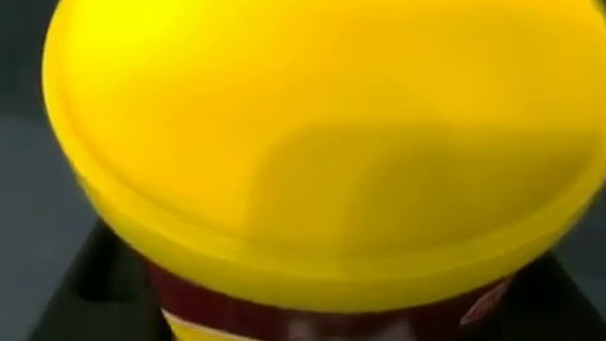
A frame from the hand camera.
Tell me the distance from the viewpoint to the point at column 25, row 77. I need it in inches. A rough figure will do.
13
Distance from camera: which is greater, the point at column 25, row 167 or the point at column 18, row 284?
point at column 25, row 167
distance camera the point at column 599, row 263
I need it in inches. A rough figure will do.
12
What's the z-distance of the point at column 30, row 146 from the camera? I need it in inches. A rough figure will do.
12
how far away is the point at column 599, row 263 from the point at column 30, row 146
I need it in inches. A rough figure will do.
12
